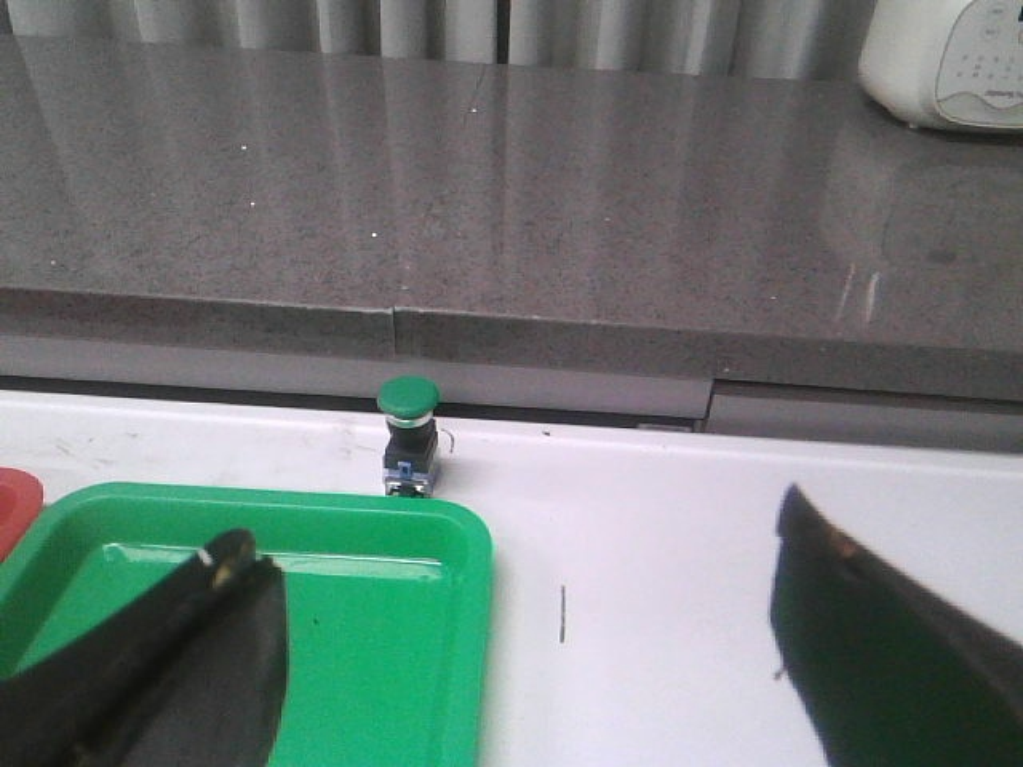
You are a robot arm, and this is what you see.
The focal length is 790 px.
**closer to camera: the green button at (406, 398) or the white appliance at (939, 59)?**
green button

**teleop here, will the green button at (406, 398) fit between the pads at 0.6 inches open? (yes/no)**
No.

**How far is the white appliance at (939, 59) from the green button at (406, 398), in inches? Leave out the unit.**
26.2

